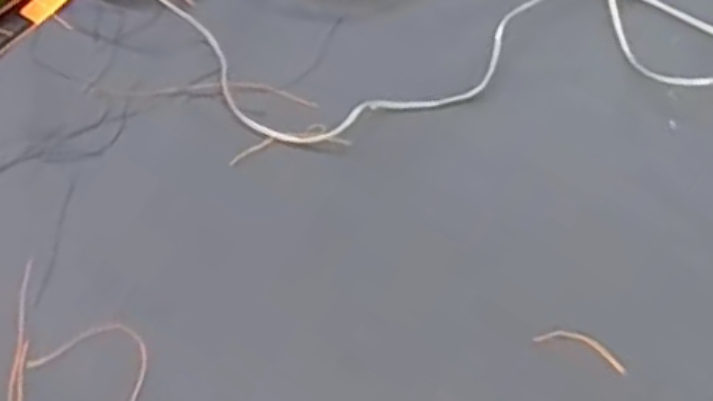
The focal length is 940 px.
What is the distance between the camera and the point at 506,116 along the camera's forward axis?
1.750 ft

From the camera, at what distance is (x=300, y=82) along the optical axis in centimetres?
54.6

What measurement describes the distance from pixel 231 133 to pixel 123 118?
6.4 centimetres

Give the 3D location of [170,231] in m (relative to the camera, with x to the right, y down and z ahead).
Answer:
(-0.097, 0.016, 0.485)

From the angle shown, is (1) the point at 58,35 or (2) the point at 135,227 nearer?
(2) the point at 135,227

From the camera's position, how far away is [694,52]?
54.8 centimetres

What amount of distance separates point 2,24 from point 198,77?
0.135 metres

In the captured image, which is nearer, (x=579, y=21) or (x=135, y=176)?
(x=135, y=176)

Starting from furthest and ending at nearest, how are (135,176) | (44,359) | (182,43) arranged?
(182,43) → (135,176) → (44,359)

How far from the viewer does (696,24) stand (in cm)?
55.8

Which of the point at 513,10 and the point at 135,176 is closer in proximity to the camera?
the point at 135,176

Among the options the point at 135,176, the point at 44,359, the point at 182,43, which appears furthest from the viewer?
the point at 182,43

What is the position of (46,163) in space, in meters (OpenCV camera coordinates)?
(-0.172, -0.020, 0.512)

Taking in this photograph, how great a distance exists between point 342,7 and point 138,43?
0.127 meters

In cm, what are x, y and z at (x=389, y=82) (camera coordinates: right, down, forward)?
(1.9, -6.9, 54.4)

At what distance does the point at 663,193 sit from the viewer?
519 mm

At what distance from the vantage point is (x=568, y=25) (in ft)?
1.849

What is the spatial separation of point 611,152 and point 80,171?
0.966 feet

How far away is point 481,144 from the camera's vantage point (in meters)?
0.524

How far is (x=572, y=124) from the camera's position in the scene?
535 mm

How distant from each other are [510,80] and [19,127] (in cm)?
28.3

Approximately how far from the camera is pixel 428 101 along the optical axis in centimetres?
54.0

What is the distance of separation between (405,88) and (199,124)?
0.120m
